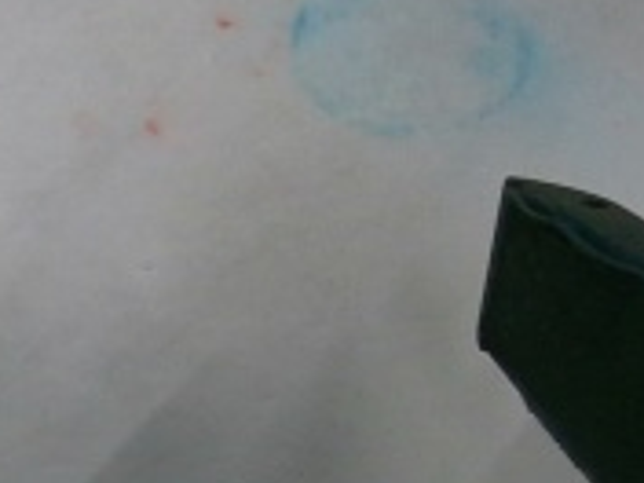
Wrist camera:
Work out how far pixel 345,82 is from the camera's viewpoint. -> 6 inches
Quick one: depth of pixel 31,327? -> 5 inches
Work out how far pixel 576,1 is from the camera's viewpoint. -> 7 inches
Estimate how far from the lens pixel 477,100 is. -> 6 inches
What is the distance between the camera and pixel 470,338? -> 5 inches
Tell me the distance between the camera and pixel 137,268. -> 5 inches
